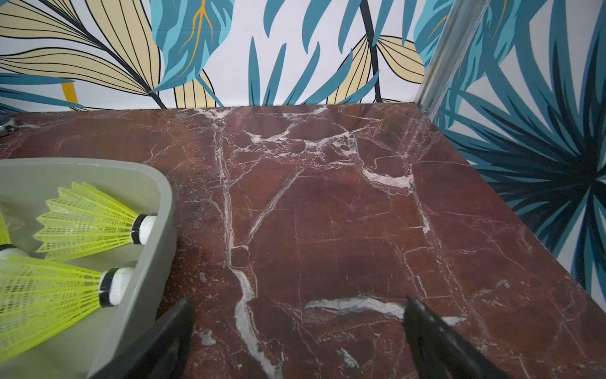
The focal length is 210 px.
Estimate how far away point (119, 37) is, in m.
0.338
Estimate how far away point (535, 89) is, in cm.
26.9
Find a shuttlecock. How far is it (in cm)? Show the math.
Position in the image: (89, 224)
Edge pixels: (85, 183), (99, 251)
Size in pixels = sqrt((99 - 85)^2 + (251 - 183)^2) = 69 px
Actual size ≈ 5.8 cm
Depth = focal length * actual size / size in pixels = 210 * 5.8 / 69 = 17.7 cm
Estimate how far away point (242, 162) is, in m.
0.293
